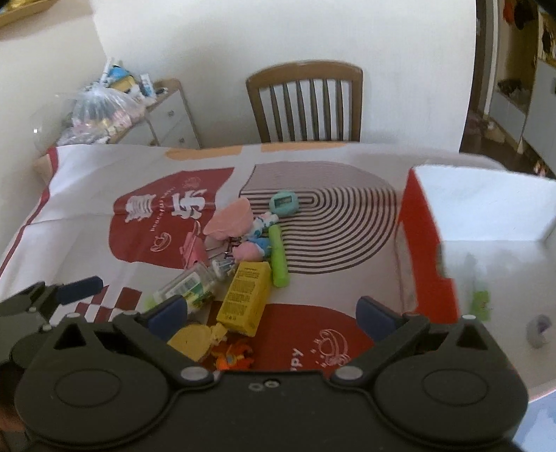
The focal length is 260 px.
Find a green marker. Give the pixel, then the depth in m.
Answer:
(278, 257), 0.281 m

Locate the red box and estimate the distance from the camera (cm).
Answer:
(429, 260), 17.5 cm

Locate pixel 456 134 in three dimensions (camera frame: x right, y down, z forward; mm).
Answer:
(842, -444, 973)

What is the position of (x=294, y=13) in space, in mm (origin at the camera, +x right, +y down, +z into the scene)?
(64, -791, 730)

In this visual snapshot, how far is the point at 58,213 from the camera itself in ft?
1.57

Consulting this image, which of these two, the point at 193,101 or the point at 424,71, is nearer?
the point at 424,71

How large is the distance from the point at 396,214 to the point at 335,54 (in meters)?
0.84

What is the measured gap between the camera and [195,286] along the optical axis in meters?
0.25

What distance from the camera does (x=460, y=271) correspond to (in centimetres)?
24.5

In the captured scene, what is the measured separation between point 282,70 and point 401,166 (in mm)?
717

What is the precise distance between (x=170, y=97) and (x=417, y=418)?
1147 millimetres

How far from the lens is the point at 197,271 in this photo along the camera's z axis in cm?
25.5

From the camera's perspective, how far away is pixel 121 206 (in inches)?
16.12

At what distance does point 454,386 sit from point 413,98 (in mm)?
1167

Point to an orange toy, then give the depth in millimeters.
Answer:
(233,356), 219 millimeters

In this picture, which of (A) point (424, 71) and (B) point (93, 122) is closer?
(B) point (93, 122)

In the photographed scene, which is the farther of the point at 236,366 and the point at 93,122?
the point at 93,122

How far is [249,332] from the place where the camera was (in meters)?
0.23

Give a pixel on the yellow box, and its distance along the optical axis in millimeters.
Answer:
[247,296], 242 millimeters

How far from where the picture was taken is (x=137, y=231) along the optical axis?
0.37m

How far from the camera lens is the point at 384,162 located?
39.8 centimetres
